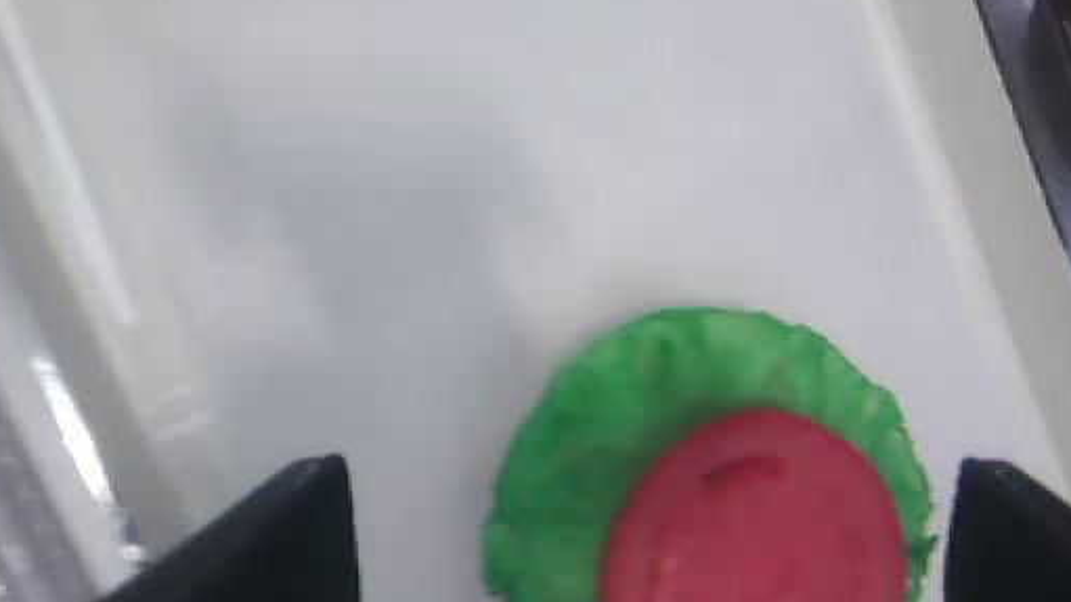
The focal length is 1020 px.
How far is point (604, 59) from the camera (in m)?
0.268
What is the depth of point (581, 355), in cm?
24.4
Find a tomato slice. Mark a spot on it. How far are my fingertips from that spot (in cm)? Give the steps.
Where the fingertips would meet: pixel (654, 496), depth ≈ 12.1 cm
Tomato slice: pixel (757, 556), depth ≈ 21.5 cm
Forward = object depth − fingertip depth = 21.5 − 12.1 = 9.4 cm
Right of the fingertips ≈ 2.2 cm
Down from the fingertips ≈ 3.4 cm
Distance = √(forward² + right² + down²) = √(9.4² + 2.2² + 3.4²) = 10.2 cm
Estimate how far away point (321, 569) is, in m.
0.107
